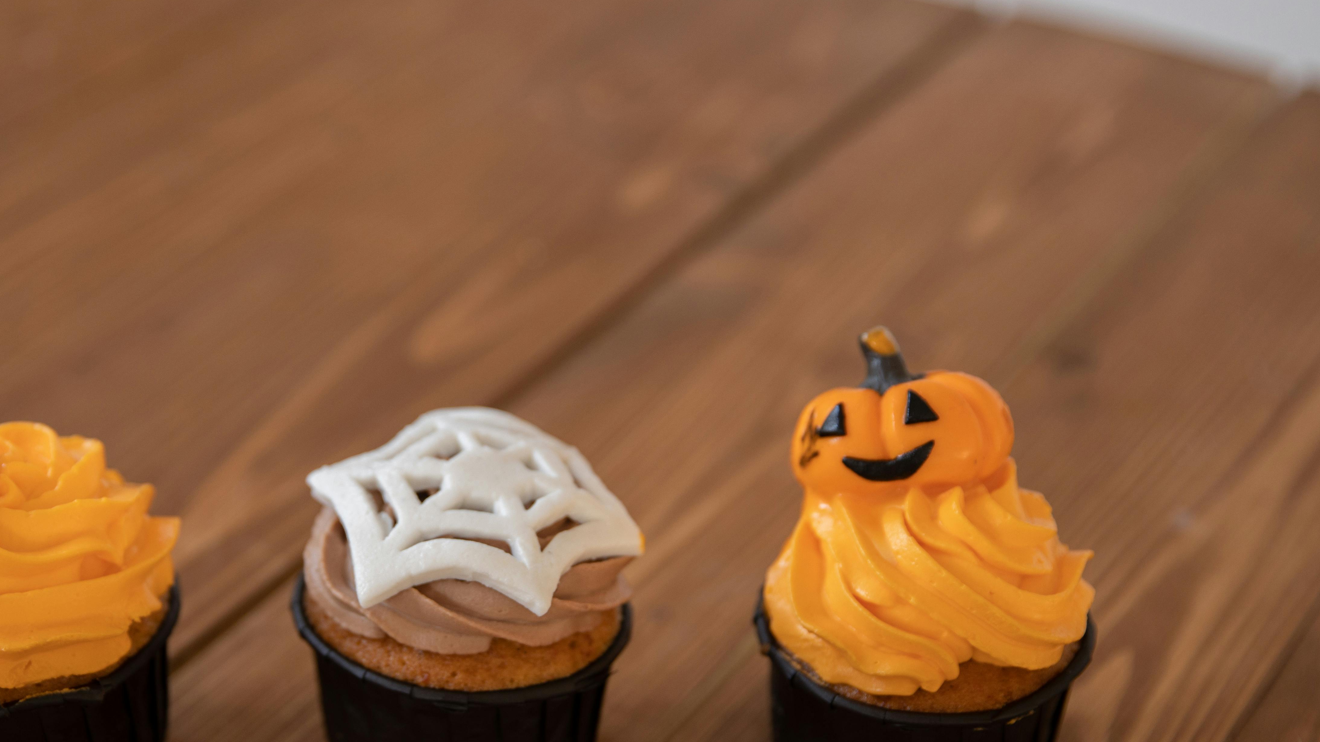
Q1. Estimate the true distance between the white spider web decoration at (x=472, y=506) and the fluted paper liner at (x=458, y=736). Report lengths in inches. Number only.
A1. 1.8

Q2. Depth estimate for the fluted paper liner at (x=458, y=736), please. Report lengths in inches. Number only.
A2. 20.6

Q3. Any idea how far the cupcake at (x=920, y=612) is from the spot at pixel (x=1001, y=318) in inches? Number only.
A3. 7.8

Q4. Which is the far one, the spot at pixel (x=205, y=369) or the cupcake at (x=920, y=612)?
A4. spot at pixel (x=205, y=369)

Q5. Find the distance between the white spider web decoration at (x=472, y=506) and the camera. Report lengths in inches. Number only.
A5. 20.5

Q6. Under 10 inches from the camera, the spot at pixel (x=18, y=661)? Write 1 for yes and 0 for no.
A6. 0

